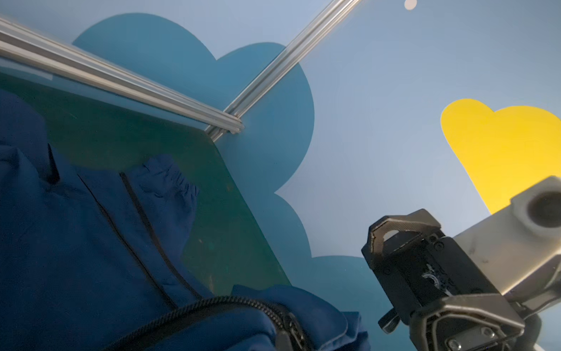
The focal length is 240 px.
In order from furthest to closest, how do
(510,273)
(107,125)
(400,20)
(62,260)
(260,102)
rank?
(260,102)
(400,20)
(107,125)
(62,260)
(510,273)

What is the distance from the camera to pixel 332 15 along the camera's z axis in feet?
1.999

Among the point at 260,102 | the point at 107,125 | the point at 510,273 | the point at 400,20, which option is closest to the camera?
the point at 510,273

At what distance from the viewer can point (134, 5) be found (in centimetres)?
36.5

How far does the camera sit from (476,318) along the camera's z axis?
0.145 meters

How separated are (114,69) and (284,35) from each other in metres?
0.370

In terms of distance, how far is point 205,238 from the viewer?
46.2cm

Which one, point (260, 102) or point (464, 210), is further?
point (260, 102)

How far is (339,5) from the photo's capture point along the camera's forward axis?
0.600 m

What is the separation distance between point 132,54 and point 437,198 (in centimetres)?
68.0

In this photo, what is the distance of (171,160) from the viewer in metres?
0.480

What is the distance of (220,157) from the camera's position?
700 mm

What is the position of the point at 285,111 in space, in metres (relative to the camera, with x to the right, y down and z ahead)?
(0.010, -0.159, 0.680)

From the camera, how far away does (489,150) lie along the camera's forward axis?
0.542 metres

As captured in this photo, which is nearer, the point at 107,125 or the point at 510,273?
the point at 510,273

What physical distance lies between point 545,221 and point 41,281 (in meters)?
0.384

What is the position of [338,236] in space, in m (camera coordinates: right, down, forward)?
(0.157, 0.157, 0.642)

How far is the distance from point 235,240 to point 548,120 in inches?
26.74

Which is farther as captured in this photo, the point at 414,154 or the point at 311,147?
the point at 311,147

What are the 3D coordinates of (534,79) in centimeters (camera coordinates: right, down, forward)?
(49.8, -17.3, 52.1)

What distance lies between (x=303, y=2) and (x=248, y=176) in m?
0.409

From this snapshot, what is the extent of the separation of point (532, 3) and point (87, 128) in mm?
835

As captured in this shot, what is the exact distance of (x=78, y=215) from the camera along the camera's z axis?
0.782 ft
